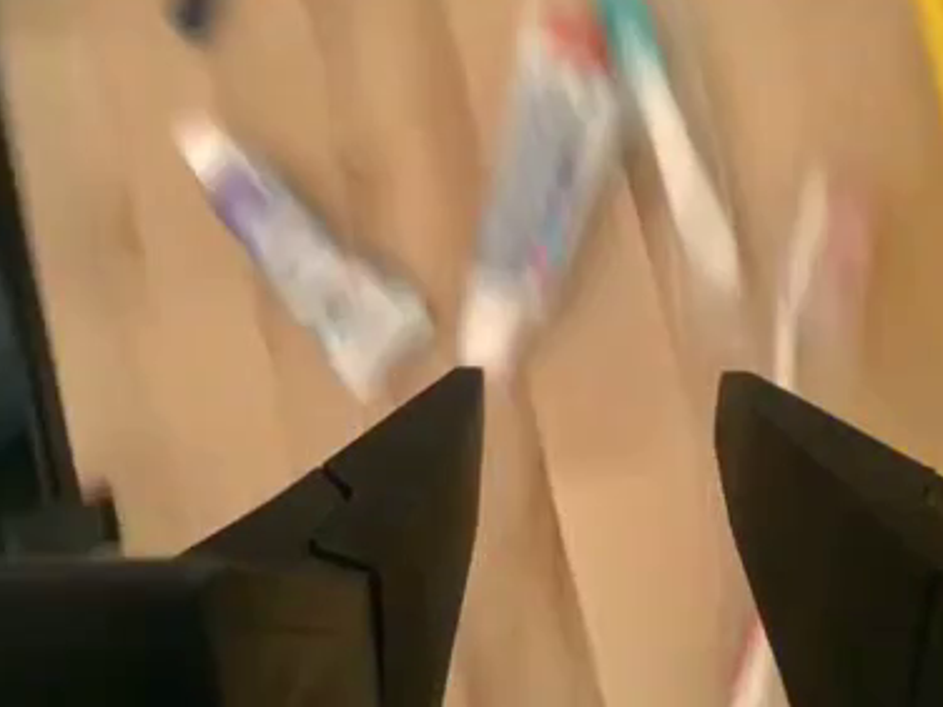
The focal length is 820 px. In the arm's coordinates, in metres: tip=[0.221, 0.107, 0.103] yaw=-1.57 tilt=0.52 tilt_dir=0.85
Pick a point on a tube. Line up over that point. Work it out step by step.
Tube: at (545, 181)
Where the gripper would land: (754, 322)
Gap right in the picture ≈ -0.053 m
Gap up in the picture ≈ 0.037 m
Picture right, in the arm's axes = (cos(yaw), sin(yaw)) = (cos(-1.57), sin(-1.57)) = (0.001, -1.000)
Picture up, in the arm's axes = (-sin(yaw), cos(yaw)) = (1.000, 0.001)
Move = gap right × picture right + gap up × picture up = -0.053 × (0.001, -1.000) + 0.037 × (1.000, 0.001) = (0.037, 0.053) m
New position = tip + move = (0.221, 0.107) + (0.037, 0.053) = (0.258, 0.160) m
Length of the move = √(0.037² + 0.053²) = 0.065 m
Lined up to begin with (within 0.02 m)? 0.065 ≥ 0.02, so no
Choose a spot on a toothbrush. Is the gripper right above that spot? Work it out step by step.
Toothbrush: at (638, 81)
Where the gripper would land: (754, 322)
Gap right in the picture ≈ -0.032 m
Gap up in the picture ≈ 0.066 m
Picture right, in the arm's axes = (cos(yaw), sin(yaw)) = (cos(-1.57), sin(-1.57)) = (0.001, -1.000)
Picture up, in the arm's axes = (-sin(yaw), cos(yaw)) = (1.000, 0.001)
Move = gap right × picture right + gap up × picture up = -0.032 × (0.001, -1.000) + 0.066 × (1.000, 0.001) = (0.066, 0.032) m
New position = tip + move = (0.221, 0.107) + (0.066, 0.032) = (0.287, 0.139) m
Length of the move = √(0.066² + 0.032²) = 0.073 m
Lined up (within 0.02 m)? 0.073 ≥ 0.02, so no
